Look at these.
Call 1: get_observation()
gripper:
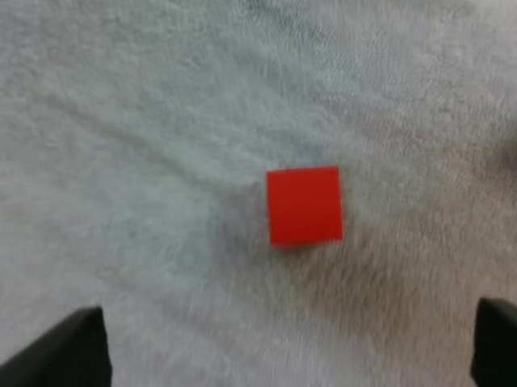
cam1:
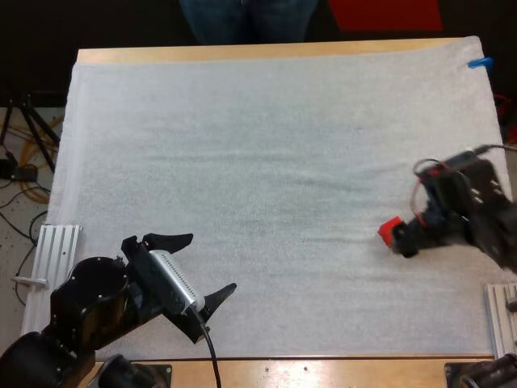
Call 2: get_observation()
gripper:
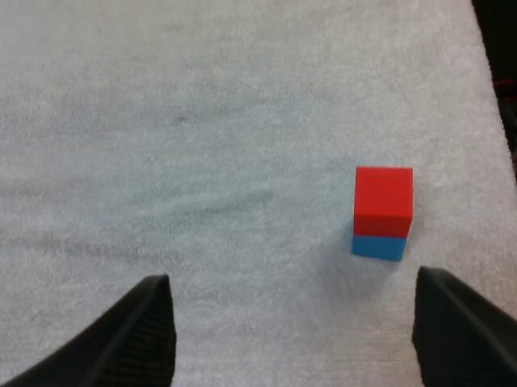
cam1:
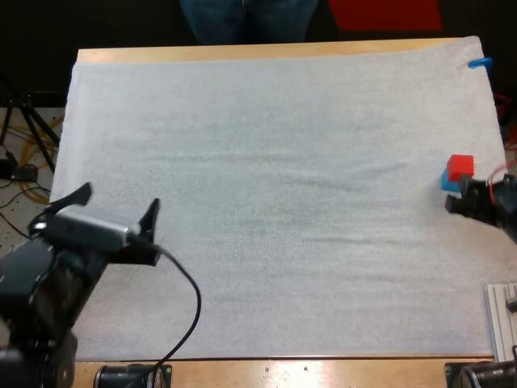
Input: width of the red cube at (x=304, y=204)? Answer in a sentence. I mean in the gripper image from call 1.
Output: The width across the red cube at (x=304, y=204) works out to 4.0 cm.
